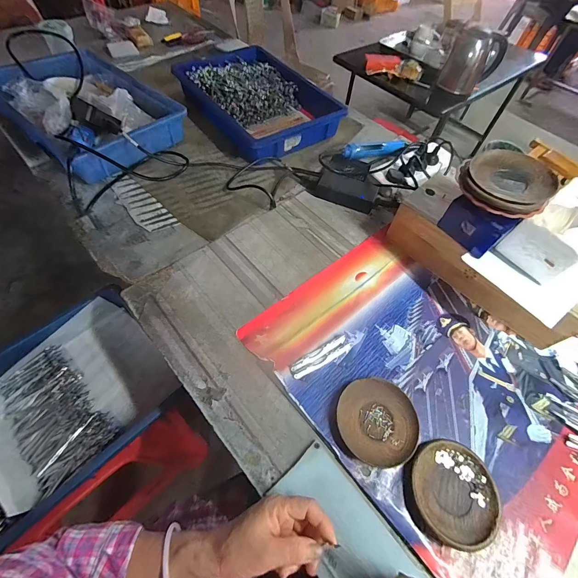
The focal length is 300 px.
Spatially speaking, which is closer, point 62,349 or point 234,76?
point 62,349

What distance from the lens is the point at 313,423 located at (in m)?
0.43

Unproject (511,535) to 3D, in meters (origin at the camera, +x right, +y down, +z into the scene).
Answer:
(0.277, 0.306, 0.378)

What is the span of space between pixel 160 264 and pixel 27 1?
2033 millimetres

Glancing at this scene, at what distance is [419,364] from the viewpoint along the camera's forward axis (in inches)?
19.52

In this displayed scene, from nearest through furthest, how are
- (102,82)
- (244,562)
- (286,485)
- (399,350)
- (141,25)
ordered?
(244,562), (286,485), (399,350), (102,82), (141,25)

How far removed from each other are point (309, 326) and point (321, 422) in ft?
0.50

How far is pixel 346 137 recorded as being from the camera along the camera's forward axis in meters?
0.83

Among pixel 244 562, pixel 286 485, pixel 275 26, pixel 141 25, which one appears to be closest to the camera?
pixel 244 562

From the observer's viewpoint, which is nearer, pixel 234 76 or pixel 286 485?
pixel 286 485

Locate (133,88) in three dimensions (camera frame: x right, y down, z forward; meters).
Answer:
(-0.400, -0.514, 0.778)

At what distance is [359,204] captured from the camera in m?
0.65

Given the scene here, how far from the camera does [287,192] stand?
0.69m

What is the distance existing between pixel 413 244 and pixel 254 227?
1.035 feet

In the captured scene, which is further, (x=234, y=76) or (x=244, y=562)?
(x=234, y=76)

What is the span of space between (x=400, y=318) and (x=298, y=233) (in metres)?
0.26

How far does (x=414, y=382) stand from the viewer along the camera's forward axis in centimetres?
48.0

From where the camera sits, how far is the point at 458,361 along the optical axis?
1.647 ft

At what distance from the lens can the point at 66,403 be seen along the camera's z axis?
1.772ft

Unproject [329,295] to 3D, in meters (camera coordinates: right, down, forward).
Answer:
(0.074, 0.011, 0.552)

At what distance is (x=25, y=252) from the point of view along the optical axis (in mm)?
1172

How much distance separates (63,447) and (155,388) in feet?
0.52

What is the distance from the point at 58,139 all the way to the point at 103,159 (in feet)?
0.29
